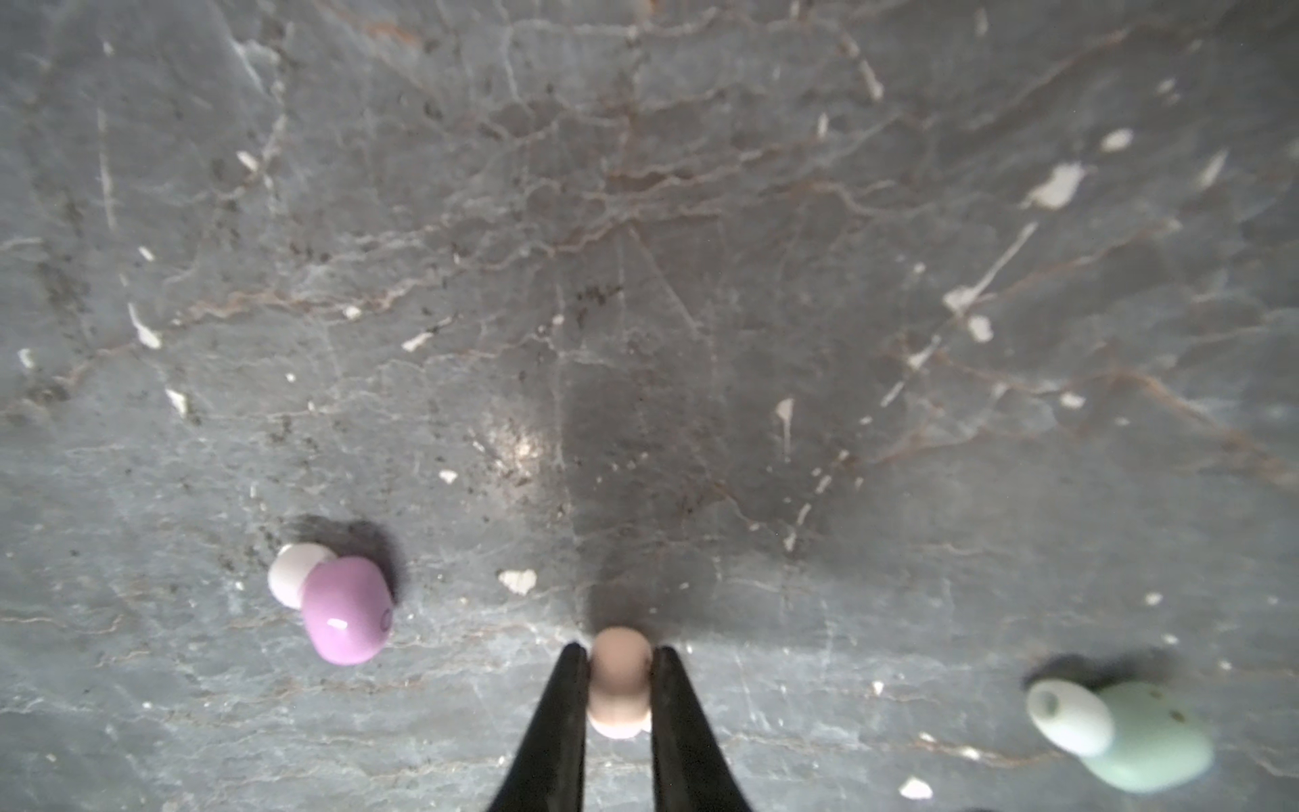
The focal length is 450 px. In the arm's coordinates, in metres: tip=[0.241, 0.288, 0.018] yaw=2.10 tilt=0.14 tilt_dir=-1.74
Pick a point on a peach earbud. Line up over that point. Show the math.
Peach earbud: pixel (618, 657)
Going straight down, the gripper lands at: (618, 655)
Offset right in the image: about 0.000 m
Offset up in the image: about -0.001 m
Image right, in the arm's axes = (cos(yaw), sin(yaw)) = (cos(2.10), sin(2.10)) = (-0.505, 0.863)
Image up, in the arm's axes = (-sin(yaw), cos(yaw)) = (-0.863, -0.505)
Move = offset right * image right + offset up * image up = 0.000 * (-0.505, 0.863) + (-0.001) * (-0.863, -0.505) = (0.001, 0.001) m
Target = tip + move = (0.241, 0.288) + (0.001, 0.001) = (0.242, 0.289) m
Length of the move = sqrt(0.001^2 + 0.001^2) = 0.001 m
Already lined up (within 0.02 m)? 0.001 < 0.02, so yes
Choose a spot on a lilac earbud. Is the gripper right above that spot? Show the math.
Lilac earbud: pixel (344, 611)
Going straight down, the gripper lands at: (618, 655)
Offset right in the image: about -0.054 m
Offset up in the image: about 0.012 m
Image right, in the arm's axes = (cos(yaw), sin(yaw)) = (cos(2.10), sin(2.10)) = (-0.505, 0.863)
Image up, in the arm's axes = (-sin(yaw), cos(yaw)) = (-0.863, -0.505)
Move = offset right * image right + offset up * image up = -0.054 * (-0.505, 0.863) + 0.012 * (-0.863, -0.505) = (0.017, -0.053) m
Target = tip + move = (0.241, 0.288) + (0.017, -0.053) = (0.258, 0.235) m
Length of the move = sqrt(0.017^2 + (-0.053)^2) = 0.056 m
Lined up (within 0.02 m)? 0.056 >= 0.02, so no
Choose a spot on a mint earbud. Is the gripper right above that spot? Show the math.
Mint earbud: pixel (1132, 738)
Going straight down, the gripper lands at: (618, 655)
Offset right in the image: about 0.101 m
Offset up in the image: about -0.007 m
Image right, in the arm's axes = (cos(yaw), sin(yaw)) = (cos(2.10), sin(2.10)) = (-0.505, 0.863)
Image up, in the arm's axes = (-sin(yaw), cos(yaw)) = (-0.863, -0.505)
Move = offset right * image right + offset up * image up = 0.101 * (-0.505, 0.863) + (-0.007) * (-0.863, -0.505) = (-0.045, 0.091) m
Target = tip + move = (0.241, 0.288) + (-0.045, 0.091) = (0.196, 0.379) m
Length of the move = sqrt((-0.045)^2 + 0.091^2) = 0.102 m
Lined up (within 0.02 m)? 0.102 >= 0.02, so no
